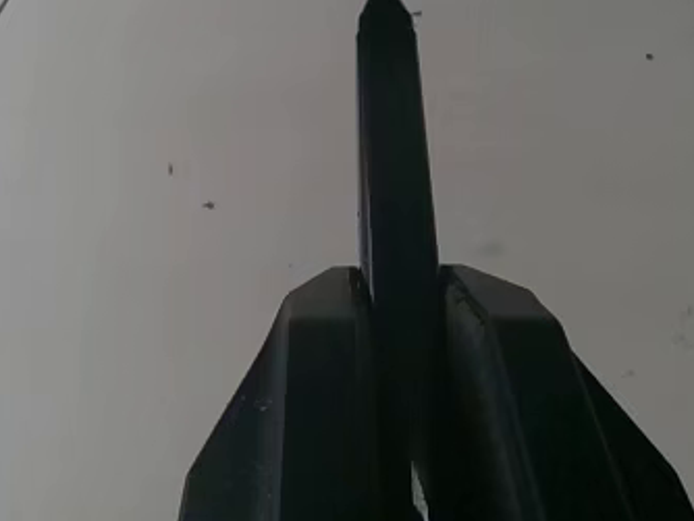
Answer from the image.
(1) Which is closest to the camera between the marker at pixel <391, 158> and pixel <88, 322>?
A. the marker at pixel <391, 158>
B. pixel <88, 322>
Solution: A
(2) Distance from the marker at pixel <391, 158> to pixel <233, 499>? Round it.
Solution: 0.05 m
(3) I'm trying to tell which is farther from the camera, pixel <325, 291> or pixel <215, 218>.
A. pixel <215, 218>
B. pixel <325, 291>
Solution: A
